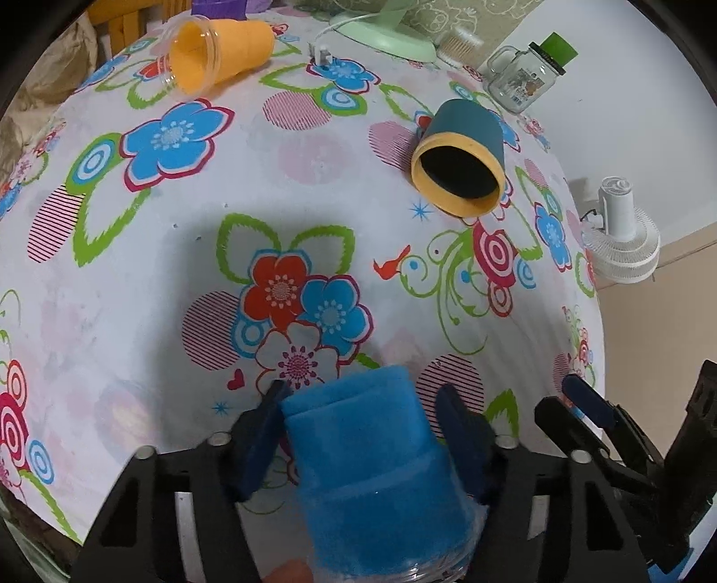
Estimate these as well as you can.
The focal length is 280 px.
1. I'd like to know which is nearer the camera: the surface at (254, 338) or the surface at (327, 503).
the surface at (327, 503)
2. 8 inches — is the surface at (275, 265) closer than that to the camera? Answer yes or no.
yes
3. which one is more distant the surface at (382, 275) or the surface at (297, 518)
the surface at (382, 275)
4. The surface at (327, 244) is how far from the camera?
5.8 inches
5. What's the camera depth reading for the surface at (425, 355)?
6.1 inches
6. Q: distance between the surface at (425, 355) and the surface at (327, 244)?
3.3 inches
